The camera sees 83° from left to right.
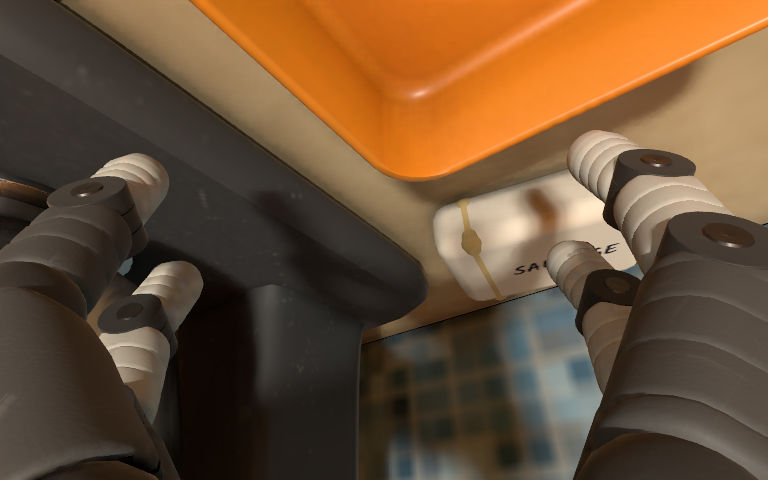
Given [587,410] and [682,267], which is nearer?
[682,267]

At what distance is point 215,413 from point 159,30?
21.5 centimetres

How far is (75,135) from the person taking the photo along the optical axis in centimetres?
17.5

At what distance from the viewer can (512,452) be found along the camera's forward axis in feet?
1.195

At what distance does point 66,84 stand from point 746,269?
0.658 feet

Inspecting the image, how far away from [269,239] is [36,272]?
0.172 m

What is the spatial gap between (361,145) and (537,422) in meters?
0.314

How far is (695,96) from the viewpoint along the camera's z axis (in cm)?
22.0

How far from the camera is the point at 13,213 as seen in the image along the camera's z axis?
19.2 cm

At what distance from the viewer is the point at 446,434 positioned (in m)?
0.404

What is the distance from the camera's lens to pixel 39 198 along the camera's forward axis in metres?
0.200

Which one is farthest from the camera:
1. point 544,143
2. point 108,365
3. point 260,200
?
point 544,143

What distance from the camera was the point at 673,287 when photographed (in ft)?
0.211

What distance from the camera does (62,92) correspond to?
158mm

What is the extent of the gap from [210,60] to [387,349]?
362 mm

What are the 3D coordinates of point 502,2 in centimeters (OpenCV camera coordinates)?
(4.1, -8.2, 15.1)

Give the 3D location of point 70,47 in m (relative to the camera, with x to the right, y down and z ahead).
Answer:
(-0.111, -0.068, 0.156)

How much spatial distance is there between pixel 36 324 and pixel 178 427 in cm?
15.7

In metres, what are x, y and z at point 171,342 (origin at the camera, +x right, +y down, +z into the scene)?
(-0.061, 0.029, 0.126)

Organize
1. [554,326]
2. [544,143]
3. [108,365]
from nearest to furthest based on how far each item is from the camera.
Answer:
[108,365] < [544,143] < [554,326]

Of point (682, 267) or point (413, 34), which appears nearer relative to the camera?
point (682, 267)

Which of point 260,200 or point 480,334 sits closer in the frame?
point 260,200

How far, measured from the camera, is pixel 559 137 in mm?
240
